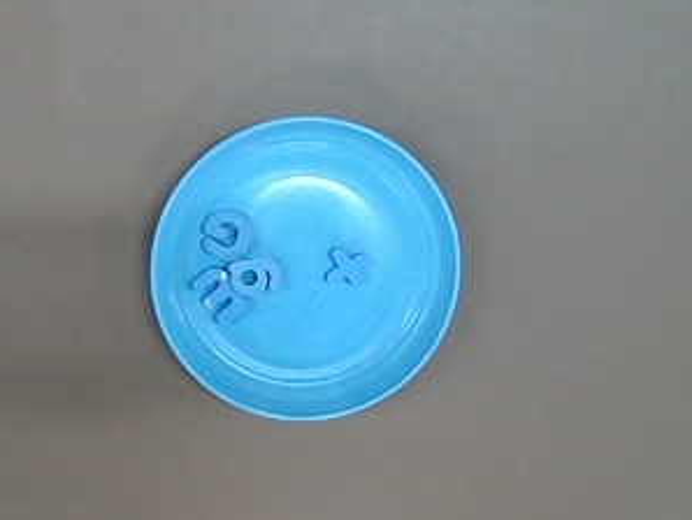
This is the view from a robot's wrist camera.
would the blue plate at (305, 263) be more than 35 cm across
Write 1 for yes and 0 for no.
0
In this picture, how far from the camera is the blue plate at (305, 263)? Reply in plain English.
Seen from the camera, the blue plate at (305, 263) lies at a depth of 59.2 cm.
